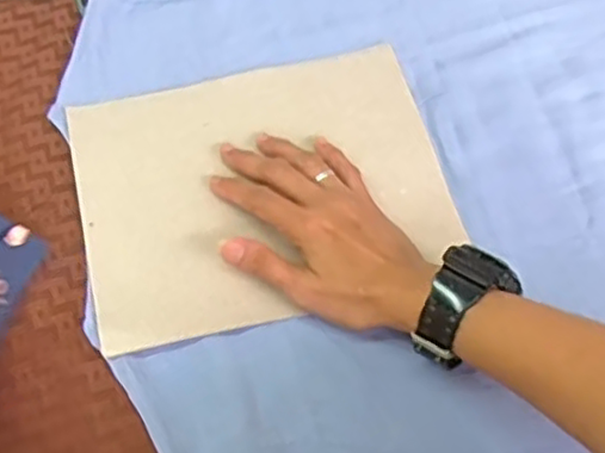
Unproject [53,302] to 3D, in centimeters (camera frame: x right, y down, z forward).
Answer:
(-16.7, 5.1, 48.4)

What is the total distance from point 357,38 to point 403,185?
13.9cm

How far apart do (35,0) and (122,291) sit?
0.939 ft

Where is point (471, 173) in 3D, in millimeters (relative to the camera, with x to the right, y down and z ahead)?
(120, -38, 527)

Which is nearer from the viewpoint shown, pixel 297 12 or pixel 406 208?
pixel 406 208

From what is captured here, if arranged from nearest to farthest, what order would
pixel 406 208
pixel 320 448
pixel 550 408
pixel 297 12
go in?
1. pixel 550 408
2. pixel 320 448
3. pixel 406 208
4. pixel 297 12

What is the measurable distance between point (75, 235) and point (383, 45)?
275 millimetres

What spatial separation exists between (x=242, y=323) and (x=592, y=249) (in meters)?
0.242

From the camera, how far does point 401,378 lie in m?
0.458

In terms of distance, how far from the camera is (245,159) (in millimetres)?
516

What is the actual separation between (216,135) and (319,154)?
78 millimetres

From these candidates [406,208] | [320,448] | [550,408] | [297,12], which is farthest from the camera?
[297,12]

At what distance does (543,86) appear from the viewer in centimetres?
56.4

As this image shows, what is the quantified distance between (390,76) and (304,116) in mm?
75

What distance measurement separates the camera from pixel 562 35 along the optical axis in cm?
59.1

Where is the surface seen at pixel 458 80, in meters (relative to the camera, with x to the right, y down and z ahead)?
(0.118, -0.110, 0.562)

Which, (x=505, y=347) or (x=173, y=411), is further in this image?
(x=173, y=411)

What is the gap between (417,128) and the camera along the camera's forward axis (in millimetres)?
544

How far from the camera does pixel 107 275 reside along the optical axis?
0.479 metres

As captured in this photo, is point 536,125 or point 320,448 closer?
point 320,448

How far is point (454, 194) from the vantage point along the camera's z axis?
524mm

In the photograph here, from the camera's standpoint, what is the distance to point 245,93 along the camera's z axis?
0.559 meters

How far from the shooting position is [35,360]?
1.534 feet
